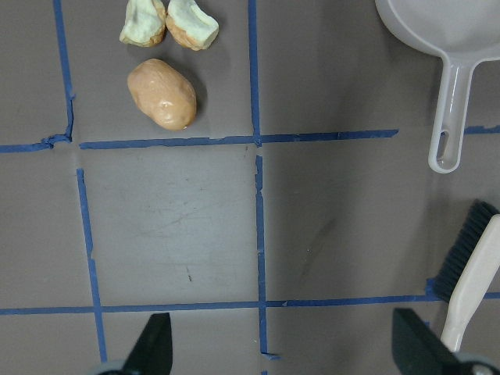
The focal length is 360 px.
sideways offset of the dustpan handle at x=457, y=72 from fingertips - right by 21cm
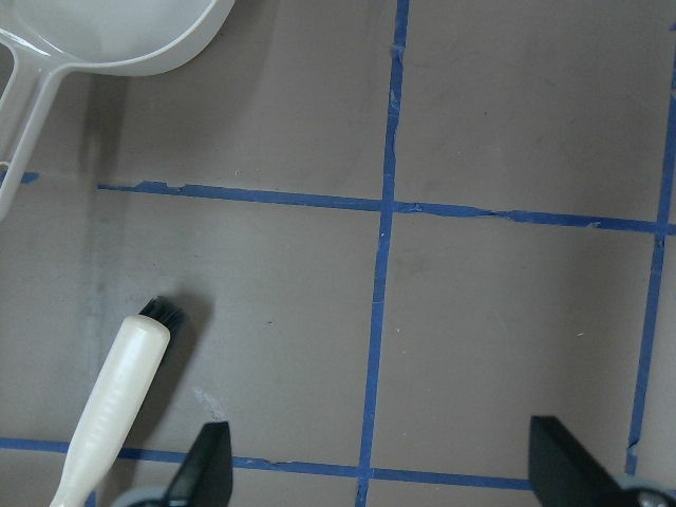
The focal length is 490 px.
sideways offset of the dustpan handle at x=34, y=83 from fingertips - left by 24cm
